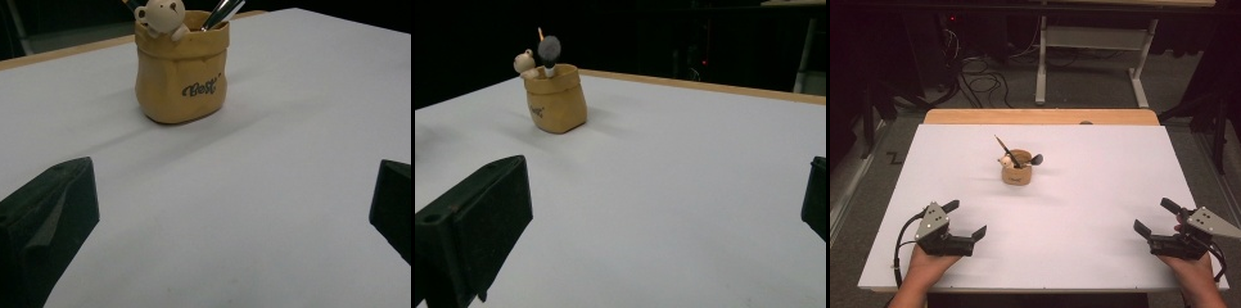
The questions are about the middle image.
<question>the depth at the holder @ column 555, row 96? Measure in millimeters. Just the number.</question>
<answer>362</answer>
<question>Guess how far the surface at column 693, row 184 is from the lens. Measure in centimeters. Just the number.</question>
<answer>25.6</answer>
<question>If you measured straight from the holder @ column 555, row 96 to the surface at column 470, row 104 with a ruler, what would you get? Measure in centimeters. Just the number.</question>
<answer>27.3</answer>
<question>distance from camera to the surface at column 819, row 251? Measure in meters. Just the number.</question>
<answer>0.174</answer>
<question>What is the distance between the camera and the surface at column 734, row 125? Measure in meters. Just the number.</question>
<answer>0.346</answer>
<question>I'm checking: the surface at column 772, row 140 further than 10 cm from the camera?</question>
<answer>Yep</answer>
